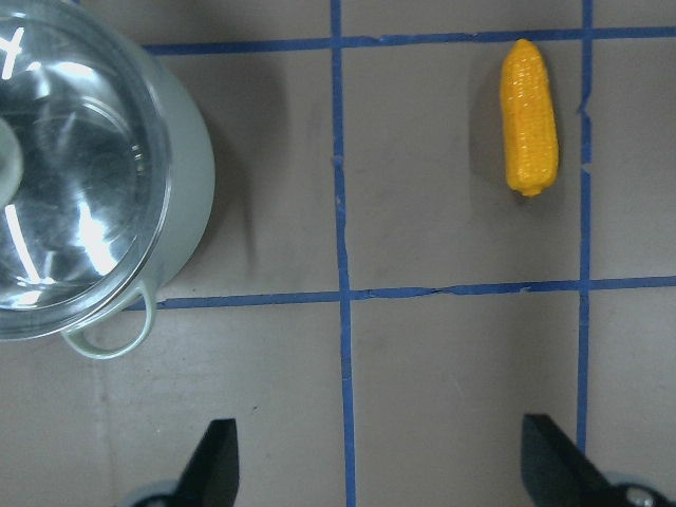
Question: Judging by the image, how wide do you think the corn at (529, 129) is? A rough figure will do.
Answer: 42 mm

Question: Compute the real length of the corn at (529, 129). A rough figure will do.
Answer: 140 mm

